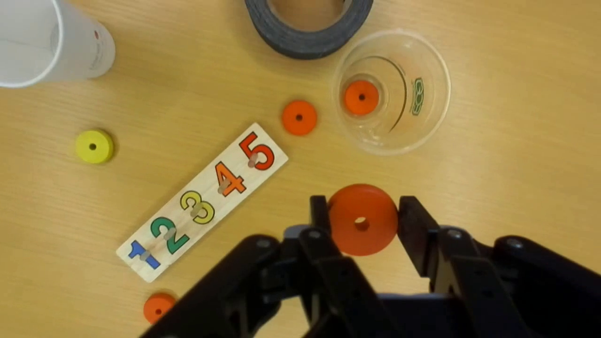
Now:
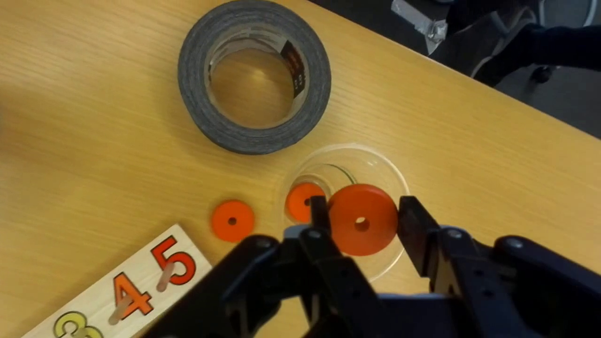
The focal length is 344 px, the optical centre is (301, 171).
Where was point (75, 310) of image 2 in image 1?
[192, 189]
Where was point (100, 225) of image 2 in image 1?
[198, 127]
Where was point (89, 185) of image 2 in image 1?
[186, 96]
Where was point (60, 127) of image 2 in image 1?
[158, 51]
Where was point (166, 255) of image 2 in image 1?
[250, 147]
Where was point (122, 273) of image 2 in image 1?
[220, 162]
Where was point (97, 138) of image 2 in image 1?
[186, 57]
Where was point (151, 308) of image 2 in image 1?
[244, 188]
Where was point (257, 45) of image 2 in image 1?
out of view
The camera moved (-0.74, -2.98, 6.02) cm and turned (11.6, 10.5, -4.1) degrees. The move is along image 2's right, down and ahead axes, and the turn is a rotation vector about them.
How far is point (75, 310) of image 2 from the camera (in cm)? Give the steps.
Match in image 1: (192, 189)
Lens distortion: small
Without the rotation = (192, 189) rotated by (-11.6, -10.5, 4.1) degrees = (109, 254)
Shift in y = 254 - 310 = -56 px
Pixels from centre = 254 - 171 = 83 px
Depth = (focal length · move down - pixels from centre · move ahead) / shift = (344 · (-2.98) - 83 · 6.02) / (-56) = (-1025.12 - 499.66) / (-56) = -1524.78 / (-56) = 27.2 cm
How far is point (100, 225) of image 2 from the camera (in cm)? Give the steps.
Match in image 1: (198, 127)
Lens distortion: small
Without the rotation = (198, 127) rotated by (-11.6, -10.5, 4.1) degrees = (127, 186)
Shift in y = 186 - 225 = -39 px
Pixels from centre = 186 - 171 = 15 px
Depth = (focal length · move down - pixels from centre · move ahead) / shift = (344 · (-2.98) - 15 · 6.02) / (-39) = (-1025.12 - 90.3) / (-39) = -1115.42 / (-39) = 28.6 cm
